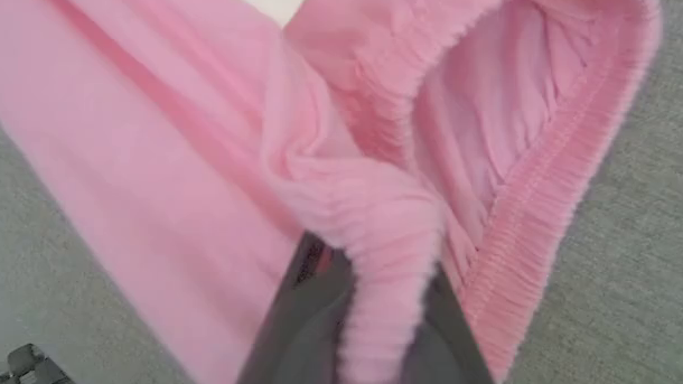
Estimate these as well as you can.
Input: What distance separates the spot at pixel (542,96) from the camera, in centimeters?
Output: Around 14.7 centimeters
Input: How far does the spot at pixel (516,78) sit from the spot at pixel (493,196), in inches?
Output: Around 1.3 inches
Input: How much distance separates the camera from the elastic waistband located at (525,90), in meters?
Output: Around 0.147 meters
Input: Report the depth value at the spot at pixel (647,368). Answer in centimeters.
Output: Around 13.5 centimeters
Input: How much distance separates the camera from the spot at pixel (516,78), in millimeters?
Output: Around 145 millimeters
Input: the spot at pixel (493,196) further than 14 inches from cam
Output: No
